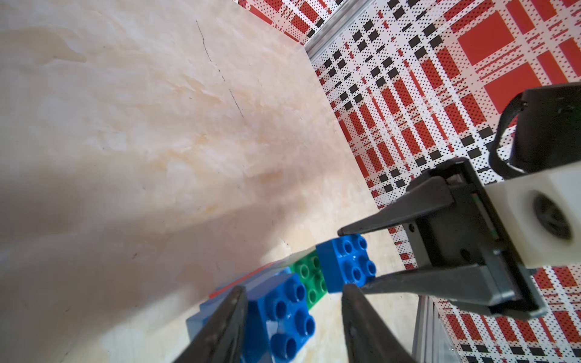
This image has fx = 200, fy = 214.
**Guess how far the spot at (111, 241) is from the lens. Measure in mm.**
about 139 mm

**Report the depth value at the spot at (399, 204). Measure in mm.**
about 148 mm

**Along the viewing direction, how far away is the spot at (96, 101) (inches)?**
about 6.4 in

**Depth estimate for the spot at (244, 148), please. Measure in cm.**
about 26.4 cm

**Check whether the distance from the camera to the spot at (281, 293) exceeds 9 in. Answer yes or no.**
no

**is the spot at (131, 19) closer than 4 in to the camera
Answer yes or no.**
no

